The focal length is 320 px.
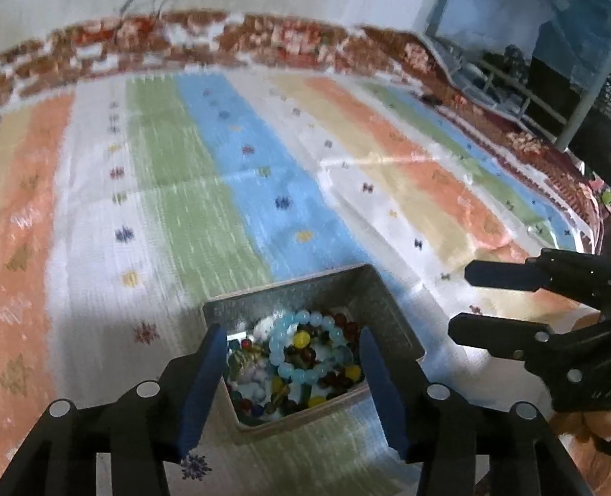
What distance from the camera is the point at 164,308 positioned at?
0.255 metres

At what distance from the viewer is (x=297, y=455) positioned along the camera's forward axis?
201 millimetres

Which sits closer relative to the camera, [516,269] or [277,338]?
[516,269]

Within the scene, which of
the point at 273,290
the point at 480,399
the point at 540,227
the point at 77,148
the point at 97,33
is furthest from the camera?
the point at 97,33

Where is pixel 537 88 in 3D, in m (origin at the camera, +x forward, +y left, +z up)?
(0.896, -0.952, 0.654)

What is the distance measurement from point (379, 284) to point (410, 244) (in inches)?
6.41

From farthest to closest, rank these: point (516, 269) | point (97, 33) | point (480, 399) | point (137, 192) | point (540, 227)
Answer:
1. point (97, 33)
2. point (540, 227)
3. point (137, 192)
4. point (480, 399)
5. point (516, 269)

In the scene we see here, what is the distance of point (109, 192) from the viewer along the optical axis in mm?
325

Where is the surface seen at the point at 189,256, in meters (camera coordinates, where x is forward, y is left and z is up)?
(0.302, 0.116, -0.008)

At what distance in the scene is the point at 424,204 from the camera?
0.467 m

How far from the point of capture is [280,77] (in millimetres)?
696

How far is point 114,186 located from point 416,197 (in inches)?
17.16

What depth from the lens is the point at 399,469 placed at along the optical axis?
0.677 feet

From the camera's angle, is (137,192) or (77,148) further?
(77,148)

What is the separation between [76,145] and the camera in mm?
366

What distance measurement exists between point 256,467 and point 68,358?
173 mm

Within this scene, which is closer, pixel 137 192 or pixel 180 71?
pixel 137 192

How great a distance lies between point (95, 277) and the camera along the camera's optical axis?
25.0 centimetres

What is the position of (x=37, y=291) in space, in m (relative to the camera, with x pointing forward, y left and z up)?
(0.216, 0.254, -0.041)

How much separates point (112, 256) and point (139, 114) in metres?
0.318

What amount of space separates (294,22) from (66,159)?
2.982 ft

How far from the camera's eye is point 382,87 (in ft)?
2.864

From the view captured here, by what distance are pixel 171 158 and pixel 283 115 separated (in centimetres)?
24.3
